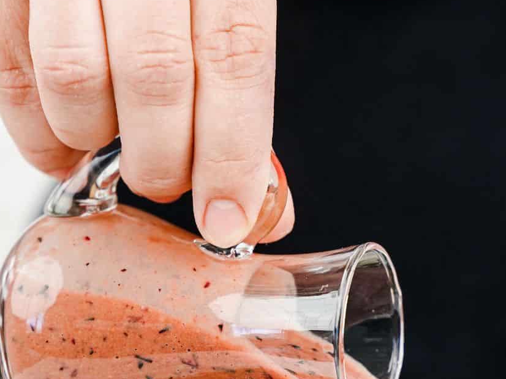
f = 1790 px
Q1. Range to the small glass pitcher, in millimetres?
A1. 421 mm

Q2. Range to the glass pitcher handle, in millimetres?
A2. 434 mm

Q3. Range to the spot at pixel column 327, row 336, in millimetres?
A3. 418 mm

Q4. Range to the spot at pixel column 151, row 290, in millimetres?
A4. 421 mm

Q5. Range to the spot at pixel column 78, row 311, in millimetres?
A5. 422 mm

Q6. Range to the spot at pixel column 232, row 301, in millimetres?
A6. 422 mm

